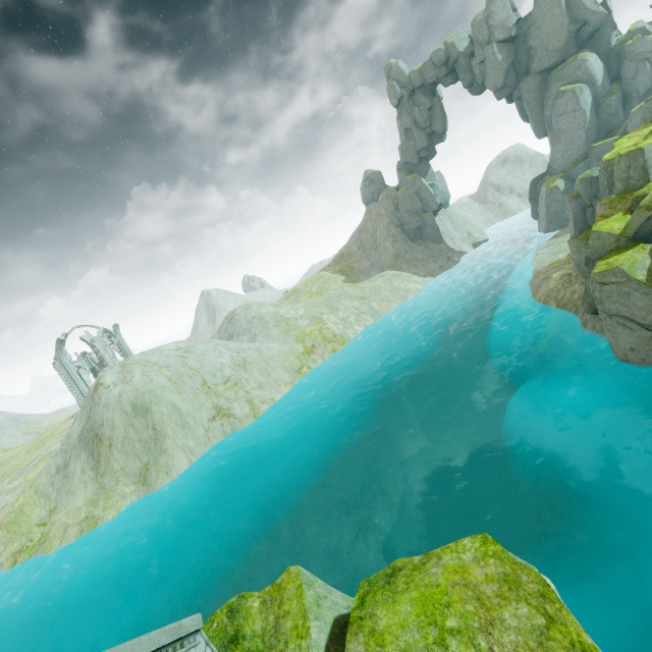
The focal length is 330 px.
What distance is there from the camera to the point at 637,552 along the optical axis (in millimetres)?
10234

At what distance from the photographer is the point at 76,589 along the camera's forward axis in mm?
18938

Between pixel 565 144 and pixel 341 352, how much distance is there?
35.9 m

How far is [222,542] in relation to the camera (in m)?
19.2

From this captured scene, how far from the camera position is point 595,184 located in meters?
23.8

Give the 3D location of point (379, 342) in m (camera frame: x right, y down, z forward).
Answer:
(5.83, 1.83, 35.56)

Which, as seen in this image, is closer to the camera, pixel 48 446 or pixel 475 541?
pixel 475 541

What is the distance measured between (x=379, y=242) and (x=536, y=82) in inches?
1069

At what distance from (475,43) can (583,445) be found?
4910cm

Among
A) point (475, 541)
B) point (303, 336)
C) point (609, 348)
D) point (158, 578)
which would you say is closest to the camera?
point (475, 541)

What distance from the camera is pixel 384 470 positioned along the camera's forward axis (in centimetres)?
2250

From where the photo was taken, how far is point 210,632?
17.8ft

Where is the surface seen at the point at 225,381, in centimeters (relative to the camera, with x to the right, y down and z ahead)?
(-877, 485, 2848)

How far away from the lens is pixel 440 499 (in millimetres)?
19812

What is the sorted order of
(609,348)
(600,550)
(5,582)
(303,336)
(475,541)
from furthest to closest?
(303,336) > (5,582) > (609,348) > (600,550) > (475,541)

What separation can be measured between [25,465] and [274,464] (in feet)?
108

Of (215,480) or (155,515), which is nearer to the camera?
(155,515)

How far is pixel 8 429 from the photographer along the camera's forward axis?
5644 centimetres

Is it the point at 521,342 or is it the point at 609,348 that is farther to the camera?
the point at 521,342

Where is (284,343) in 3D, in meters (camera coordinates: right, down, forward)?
(-4.29, 1.85, 33.88)

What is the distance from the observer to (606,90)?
36438 mm

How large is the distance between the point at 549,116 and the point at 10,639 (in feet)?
215

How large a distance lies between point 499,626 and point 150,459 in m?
25.6
